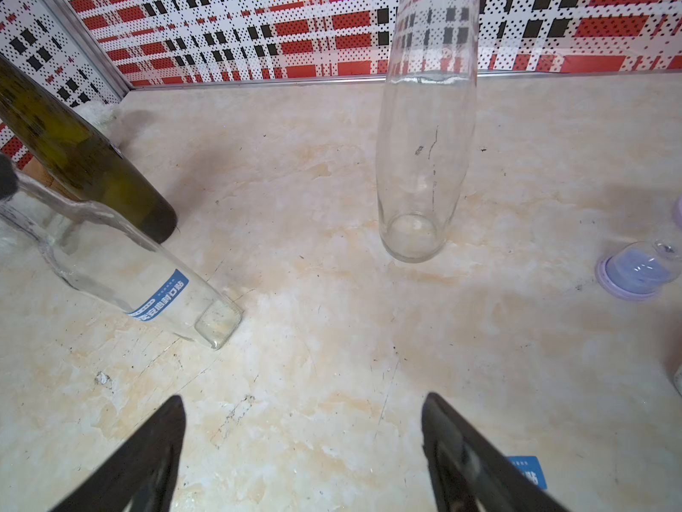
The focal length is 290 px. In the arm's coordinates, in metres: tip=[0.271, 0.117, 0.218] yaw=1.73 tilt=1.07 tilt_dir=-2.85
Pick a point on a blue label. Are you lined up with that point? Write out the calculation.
Blue label: pixel (173, 286)
Spot straight below the gripper: (353, 443)
Gap right in the image ≈ -0.138 m
Gap up in the image ≈ 0.105 m
Image right, in the arm's axes = (cos(yaw), sin(yaw)) = (cos(1.73), sin(1.73)) = (-0.159, 0.987)
Image up, in the arm's axes = (-sin(yaw), cos(yaw)) = (-0.987, -0.159)
Move = gap right * image right + gap up * image up = -0.138 * (-0.159, 0.987) + 0.105 * (-0.987, -0.159) = (-0.082, -0.153) m
New position = tip + move = (0.271, 0.117) + (-0.082, -0.153) = (0.189, -0.036) m
Length of the move = sqrt((-0.082)^2 + (-0.153)^2) = 0.174 m
Lined up (within 0.02 m)? 0.174 >= 0.02, so no
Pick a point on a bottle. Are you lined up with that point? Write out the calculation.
Bottle: pixel (76, 153)
Spot straight below the gripper: (353, 443)
Gap right in the image ≈ -0.272 m
Gap up in the image ≈ 0.252 m
Image right, in the arm's axes = (cos(yaw), sin(yaw)) = (cos(1.73), sin(1.73)) = (-0.159, 0.987)
Image up, in the arm's axes = (-sin(yaw), cos(yaw)) = (-0.987, -0.159)
Move = gap right * image right + gap up * image up = -0.272 * (-0.159, 0.987) + 0.252 * (-0.987, -0.159) = (-0.205, -0.309) m
New position = tip + move = (0.271, 0.117) + (-0.205, -0.309) = (0.066, -0.192) m
Length of the move = sqrt((-0.205)^2 + (-0.309)^2) = 0.371 m
Lined up (within 0.02 m)? 0.371 >= 0.02, so no
